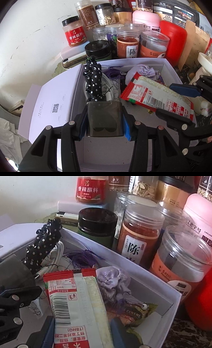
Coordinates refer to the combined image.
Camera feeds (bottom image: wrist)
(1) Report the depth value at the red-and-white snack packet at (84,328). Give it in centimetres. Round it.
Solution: 11 centimetres or so.
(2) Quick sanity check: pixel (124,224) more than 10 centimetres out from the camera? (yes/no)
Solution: yes
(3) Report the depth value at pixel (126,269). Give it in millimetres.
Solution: It's about 214 millimetres away.
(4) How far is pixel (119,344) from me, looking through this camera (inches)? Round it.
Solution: The depth is 3 inches.
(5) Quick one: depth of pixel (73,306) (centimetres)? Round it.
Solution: Approximately 12 centimetres.
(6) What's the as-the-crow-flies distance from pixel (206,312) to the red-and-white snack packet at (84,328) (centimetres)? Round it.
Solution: It comes to 20 centimetres.
